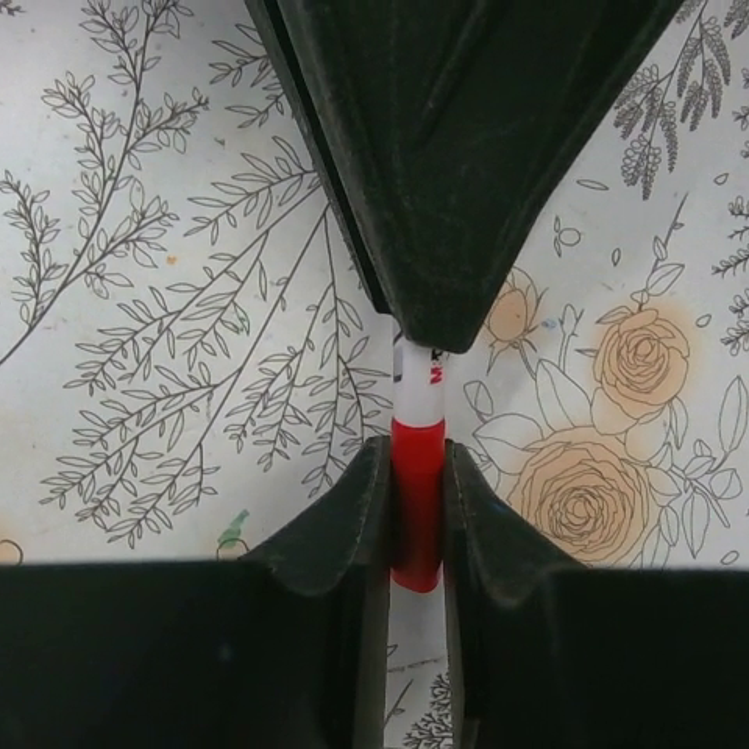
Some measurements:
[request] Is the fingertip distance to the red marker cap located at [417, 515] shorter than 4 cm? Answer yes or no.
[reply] yes
